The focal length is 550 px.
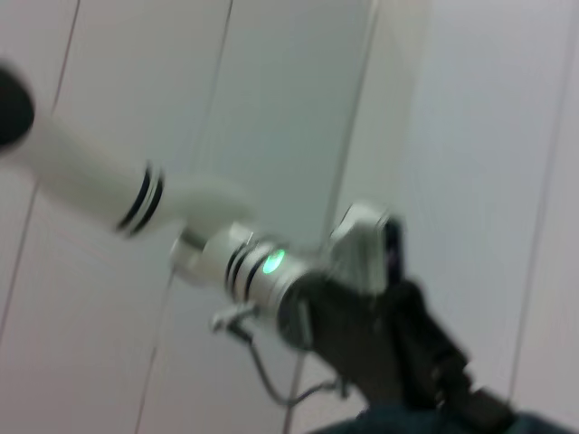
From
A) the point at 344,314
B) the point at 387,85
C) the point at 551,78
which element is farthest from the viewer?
the point at 387,85

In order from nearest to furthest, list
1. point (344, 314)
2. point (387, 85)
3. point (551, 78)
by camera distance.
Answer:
point (344, 314) < point (551, 78) < point (387, 85)

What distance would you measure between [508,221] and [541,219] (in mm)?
51

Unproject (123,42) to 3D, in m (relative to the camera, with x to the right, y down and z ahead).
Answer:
(-0.342, -0.349, 1.096)

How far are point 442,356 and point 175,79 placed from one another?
96.3cm

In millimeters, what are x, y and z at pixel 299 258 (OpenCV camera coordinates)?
(3, 29, 402)

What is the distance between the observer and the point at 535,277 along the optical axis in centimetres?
58.8

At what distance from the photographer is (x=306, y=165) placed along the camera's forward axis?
46.98 inches

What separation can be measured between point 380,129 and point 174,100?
0.425m

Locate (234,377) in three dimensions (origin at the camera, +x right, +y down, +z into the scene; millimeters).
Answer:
(-132, 344, 1189)

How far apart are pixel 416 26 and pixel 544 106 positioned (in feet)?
1.315

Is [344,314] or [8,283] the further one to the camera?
[8,283]

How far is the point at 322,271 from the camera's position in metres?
0.378

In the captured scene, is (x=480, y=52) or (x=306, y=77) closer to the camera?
(x=480, y=52)

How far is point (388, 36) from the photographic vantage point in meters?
1.064

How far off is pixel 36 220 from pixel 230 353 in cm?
47.5

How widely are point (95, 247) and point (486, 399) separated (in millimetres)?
963

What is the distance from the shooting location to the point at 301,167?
3.910 feet

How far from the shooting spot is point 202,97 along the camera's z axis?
44.80 inches

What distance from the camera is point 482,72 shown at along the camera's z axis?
2.439ft

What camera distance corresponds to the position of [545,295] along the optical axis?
1.868 ft

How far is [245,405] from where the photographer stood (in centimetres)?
120.1
